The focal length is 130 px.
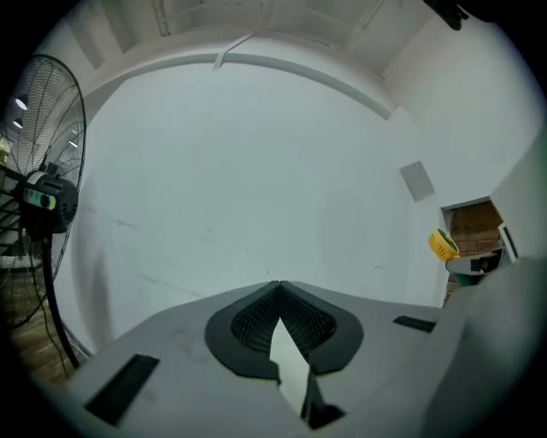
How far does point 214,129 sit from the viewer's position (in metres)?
0.388

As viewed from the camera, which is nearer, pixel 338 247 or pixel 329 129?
pixel 338 247

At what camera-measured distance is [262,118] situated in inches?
16.79

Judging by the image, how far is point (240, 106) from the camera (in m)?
0.419

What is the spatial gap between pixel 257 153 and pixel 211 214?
246 millimetres

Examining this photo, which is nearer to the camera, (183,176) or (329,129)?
(183,176)

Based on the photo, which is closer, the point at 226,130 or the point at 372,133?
the point at 226,130

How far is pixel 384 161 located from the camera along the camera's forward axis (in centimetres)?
52.6

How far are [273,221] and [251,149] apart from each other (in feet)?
0.840

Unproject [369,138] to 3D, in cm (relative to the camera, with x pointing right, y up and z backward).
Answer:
(50.1, 43.5, -53.0)

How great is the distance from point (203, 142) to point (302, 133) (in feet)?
1.216

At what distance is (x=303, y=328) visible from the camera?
0.240 feet

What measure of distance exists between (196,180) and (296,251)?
14.91 inches

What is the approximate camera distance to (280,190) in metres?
0.399

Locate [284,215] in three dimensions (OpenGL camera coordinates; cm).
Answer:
(2.6, 1.4, -39.0)

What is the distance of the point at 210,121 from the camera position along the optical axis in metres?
0.389

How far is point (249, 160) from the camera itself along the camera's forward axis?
0.394 metres

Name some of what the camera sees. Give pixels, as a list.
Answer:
- fan (53,201)
